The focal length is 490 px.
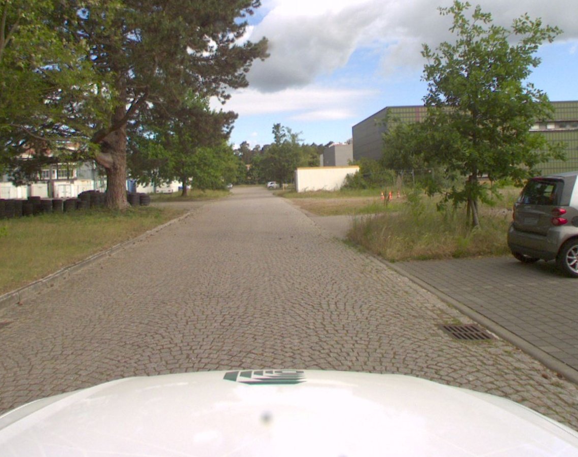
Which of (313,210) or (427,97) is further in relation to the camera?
(313,210)

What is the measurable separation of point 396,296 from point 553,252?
2661 millimetres

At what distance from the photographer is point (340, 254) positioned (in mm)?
10774

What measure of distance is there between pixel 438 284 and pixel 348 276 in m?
1.43

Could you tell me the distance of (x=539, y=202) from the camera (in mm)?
8117

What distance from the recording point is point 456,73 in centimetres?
1160

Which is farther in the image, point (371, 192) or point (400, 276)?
point (371, 192)

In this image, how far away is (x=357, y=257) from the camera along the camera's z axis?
34.4 ft

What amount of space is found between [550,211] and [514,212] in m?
1.02

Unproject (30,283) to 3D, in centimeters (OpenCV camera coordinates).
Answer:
(-424, 88, 786)

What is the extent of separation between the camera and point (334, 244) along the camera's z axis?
12358 millimetres

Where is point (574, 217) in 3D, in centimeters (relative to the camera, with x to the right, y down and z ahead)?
(422, -19, 764)

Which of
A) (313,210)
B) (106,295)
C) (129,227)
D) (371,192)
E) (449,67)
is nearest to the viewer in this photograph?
(106,295)

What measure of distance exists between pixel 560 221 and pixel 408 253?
299 centimetres

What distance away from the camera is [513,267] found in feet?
28.3

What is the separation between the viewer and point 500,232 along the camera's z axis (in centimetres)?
1024

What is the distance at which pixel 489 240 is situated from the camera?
10.2 meters

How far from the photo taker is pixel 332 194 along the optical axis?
42726 millimetres

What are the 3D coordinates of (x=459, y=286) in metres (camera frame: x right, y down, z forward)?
(2.46, 0.81, 7.47)

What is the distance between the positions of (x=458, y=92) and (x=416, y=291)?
5.88 meters

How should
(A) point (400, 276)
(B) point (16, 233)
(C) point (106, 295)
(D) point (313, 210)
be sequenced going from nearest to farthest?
(C) point (106, 295), (A) point (400, 276), (B) point (16, 233), (D) point (313, 210)

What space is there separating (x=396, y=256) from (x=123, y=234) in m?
8.20

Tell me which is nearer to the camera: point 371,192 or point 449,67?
point 449,67
